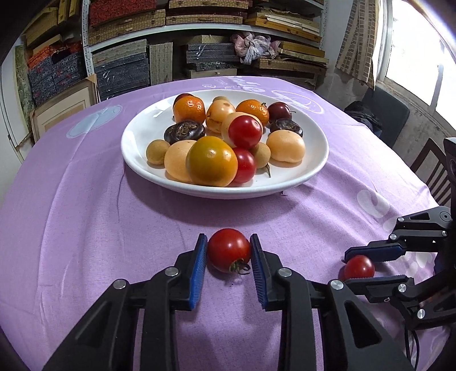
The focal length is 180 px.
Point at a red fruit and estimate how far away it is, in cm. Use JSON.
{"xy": [246, 160], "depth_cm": 14.7}
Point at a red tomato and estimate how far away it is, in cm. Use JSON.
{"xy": [228, 249], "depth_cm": 10.4}
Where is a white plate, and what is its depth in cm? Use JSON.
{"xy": [149, 125], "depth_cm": 22.0}
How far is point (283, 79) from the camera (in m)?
1.156
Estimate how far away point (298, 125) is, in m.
0.213
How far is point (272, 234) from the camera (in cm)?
14.2
